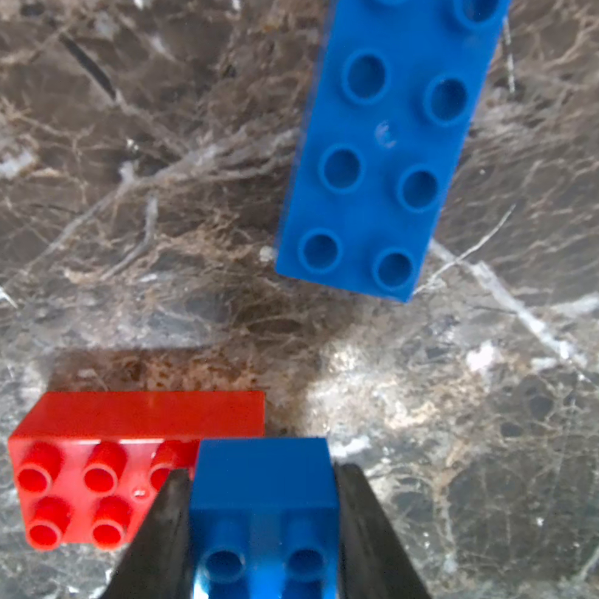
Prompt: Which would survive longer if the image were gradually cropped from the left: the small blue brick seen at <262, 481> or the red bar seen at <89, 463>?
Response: The small blue brick.

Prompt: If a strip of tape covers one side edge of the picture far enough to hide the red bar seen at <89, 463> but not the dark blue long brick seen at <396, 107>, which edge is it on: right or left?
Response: Left.

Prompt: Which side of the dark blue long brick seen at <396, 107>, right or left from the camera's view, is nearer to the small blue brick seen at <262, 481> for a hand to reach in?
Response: Left.

